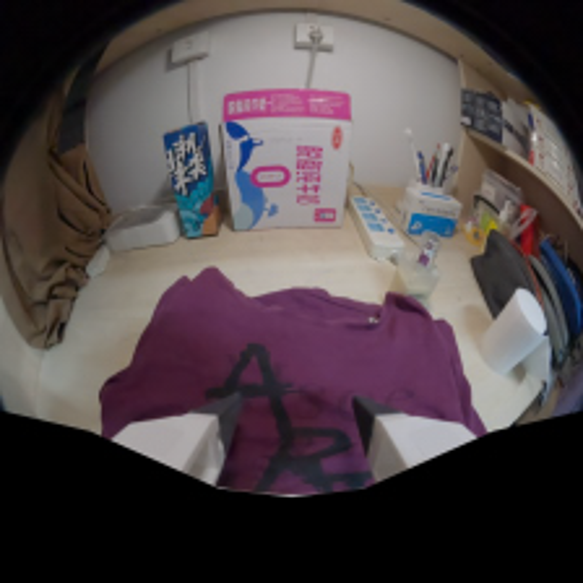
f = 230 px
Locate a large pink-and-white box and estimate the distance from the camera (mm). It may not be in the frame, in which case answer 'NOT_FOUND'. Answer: <287, 160>, 343mm
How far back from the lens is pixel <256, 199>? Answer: around 393mm
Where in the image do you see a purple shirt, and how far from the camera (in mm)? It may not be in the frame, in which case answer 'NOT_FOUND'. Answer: <292, 357>, 231mm
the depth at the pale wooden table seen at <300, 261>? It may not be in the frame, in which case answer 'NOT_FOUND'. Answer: around 374mm
